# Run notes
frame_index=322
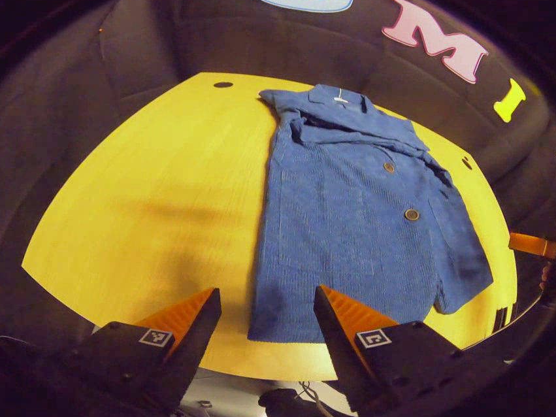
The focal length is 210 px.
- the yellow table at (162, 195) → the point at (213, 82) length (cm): 47.1
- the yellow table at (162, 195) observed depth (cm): 23.7
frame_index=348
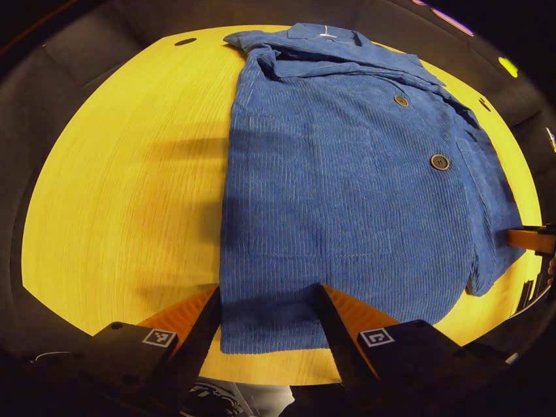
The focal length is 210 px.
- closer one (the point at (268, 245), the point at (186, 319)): point at (186, 319)
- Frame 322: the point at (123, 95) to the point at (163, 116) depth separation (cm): 14.1
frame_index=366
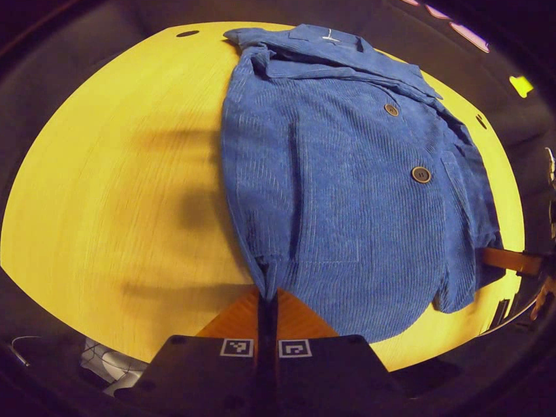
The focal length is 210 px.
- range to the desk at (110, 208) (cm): 15.6
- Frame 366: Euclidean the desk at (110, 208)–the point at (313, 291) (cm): 20.5
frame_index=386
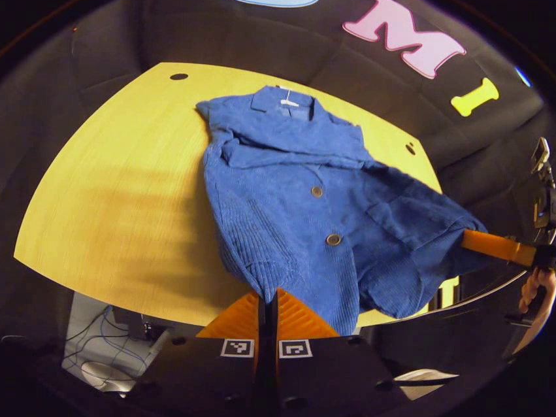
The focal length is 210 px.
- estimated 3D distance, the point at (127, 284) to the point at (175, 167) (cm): 25.6
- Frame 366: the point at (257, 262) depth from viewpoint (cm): 14.5
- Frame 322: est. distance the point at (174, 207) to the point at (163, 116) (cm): 27.6
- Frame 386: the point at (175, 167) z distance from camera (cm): 36.1
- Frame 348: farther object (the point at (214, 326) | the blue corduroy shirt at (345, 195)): blue corduroy shirt at (345, 195)
